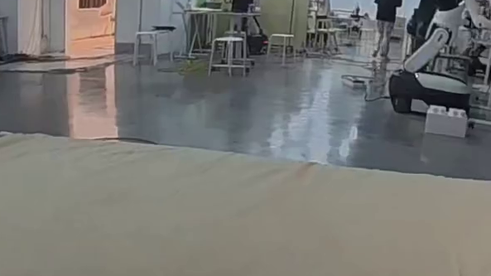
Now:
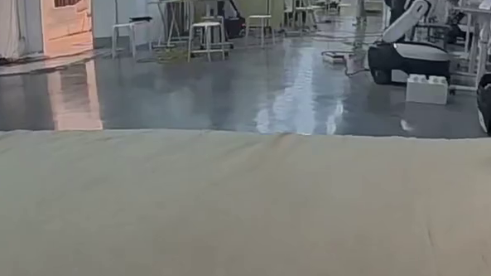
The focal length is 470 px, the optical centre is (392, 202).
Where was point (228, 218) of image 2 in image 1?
[256, 252]
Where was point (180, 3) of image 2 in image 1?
[204, 16]
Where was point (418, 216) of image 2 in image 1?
[450, 263]
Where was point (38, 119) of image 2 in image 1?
[54, 119]
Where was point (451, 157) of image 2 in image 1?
[482, 201]
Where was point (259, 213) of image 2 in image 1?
[288, 249]
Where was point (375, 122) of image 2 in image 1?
[392, 151]
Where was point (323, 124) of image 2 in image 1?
[337, 149]
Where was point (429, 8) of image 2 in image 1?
[449, 38]
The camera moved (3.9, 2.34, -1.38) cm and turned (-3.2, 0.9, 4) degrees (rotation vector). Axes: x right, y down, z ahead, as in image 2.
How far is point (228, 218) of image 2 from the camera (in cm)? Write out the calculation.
Match in image 1: (256, 252)
Lens distortion: too large to triangulate
Depth ~ 63.3 cm
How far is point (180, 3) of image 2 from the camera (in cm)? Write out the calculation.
Match in image 1: (204, 16)
Lens distortion: too large to triangulate
Depth ~ 566.8 cm
